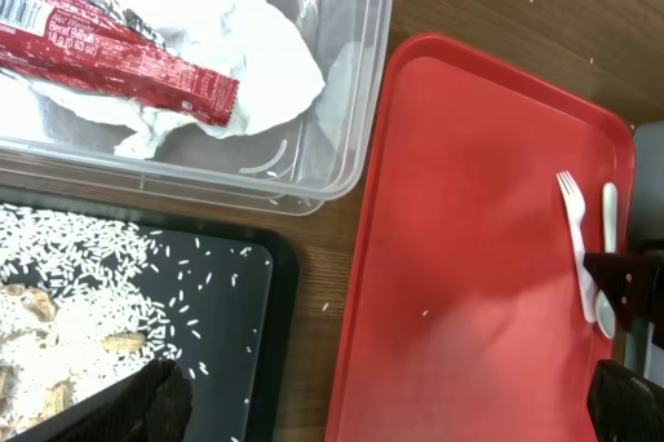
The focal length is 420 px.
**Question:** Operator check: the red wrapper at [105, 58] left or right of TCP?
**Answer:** left

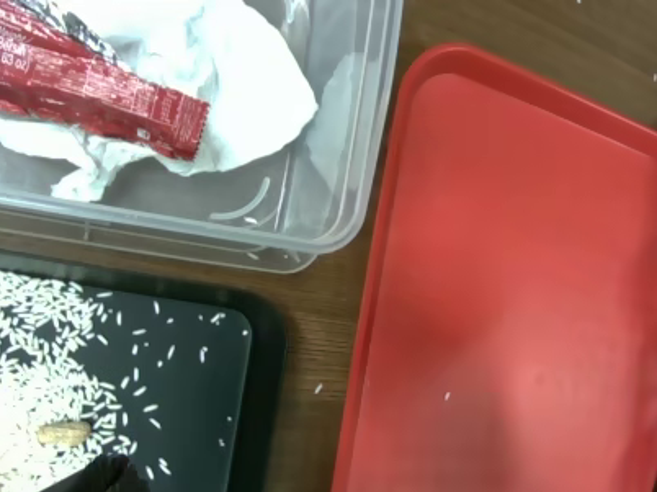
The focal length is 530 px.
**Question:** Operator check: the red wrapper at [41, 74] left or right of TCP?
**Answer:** left

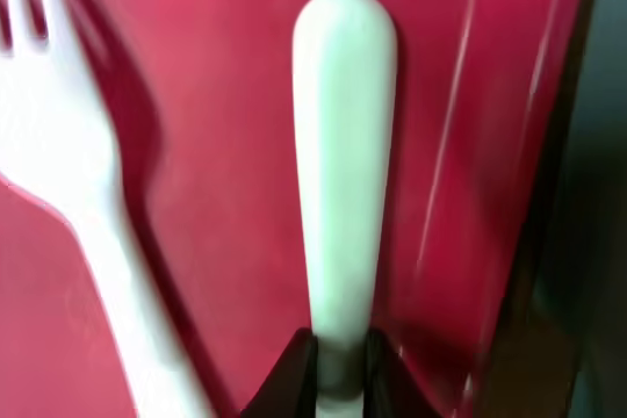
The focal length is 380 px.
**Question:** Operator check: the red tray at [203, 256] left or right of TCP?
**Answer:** left

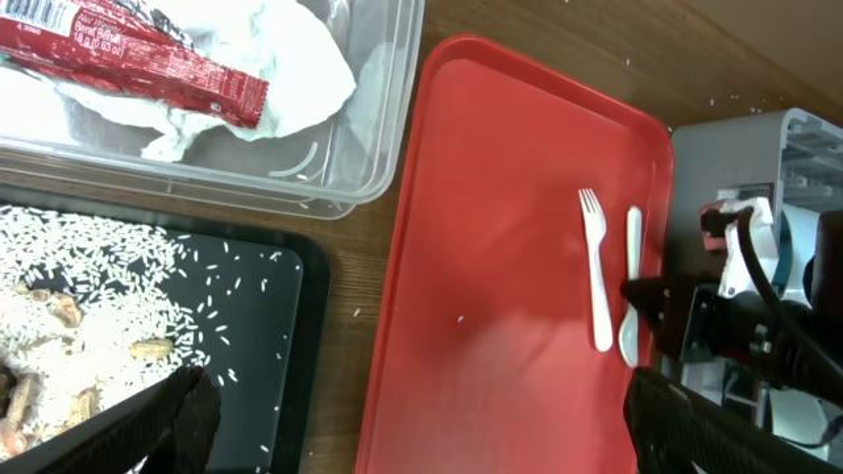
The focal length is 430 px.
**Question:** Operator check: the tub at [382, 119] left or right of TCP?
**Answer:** left

